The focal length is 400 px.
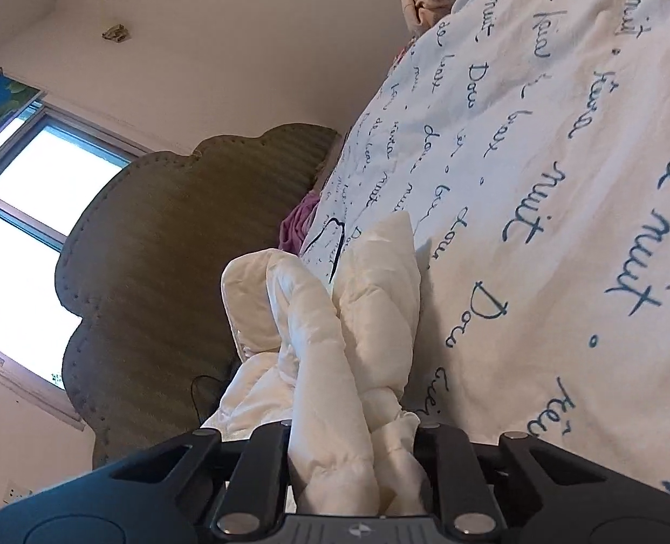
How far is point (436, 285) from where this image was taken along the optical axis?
0.204 meters

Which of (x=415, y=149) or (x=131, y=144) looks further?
(x=131, y=144)

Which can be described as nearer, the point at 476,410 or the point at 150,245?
the point at 476,410

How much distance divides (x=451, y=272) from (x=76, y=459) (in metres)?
1.292

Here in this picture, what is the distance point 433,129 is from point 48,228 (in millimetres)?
1524

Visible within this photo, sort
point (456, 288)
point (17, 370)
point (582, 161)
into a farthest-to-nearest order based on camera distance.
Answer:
point (17, 370) > point (456, 288) > point (582, 161)

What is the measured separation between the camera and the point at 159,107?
1.698m

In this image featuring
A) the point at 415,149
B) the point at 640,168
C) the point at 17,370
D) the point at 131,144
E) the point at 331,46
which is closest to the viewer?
the point at 640,168

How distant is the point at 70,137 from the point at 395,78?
5.620ft

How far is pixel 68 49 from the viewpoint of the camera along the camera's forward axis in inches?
65.06

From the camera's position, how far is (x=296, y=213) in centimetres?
101.3

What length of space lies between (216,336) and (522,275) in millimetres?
1283

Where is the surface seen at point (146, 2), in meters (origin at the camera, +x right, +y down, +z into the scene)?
(-1.042, -1.500, 1.657)

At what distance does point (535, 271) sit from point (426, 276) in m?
0.090

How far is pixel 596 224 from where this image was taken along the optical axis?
0.113 meters

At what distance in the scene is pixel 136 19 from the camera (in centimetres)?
174.6

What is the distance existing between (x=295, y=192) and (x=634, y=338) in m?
1.732

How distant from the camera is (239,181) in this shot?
165.4 centimetres

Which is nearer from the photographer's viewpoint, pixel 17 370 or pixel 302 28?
pixel 17 370

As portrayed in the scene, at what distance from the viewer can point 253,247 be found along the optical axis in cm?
154.0

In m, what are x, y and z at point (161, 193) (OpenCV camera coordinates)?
(-0.686, -0.319, 1.468)

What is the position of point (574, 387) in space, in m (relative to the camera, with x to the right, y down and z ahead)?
(0.067, 0.032, 0.095)

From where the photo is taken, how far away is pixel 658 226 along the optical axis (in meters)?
0.088
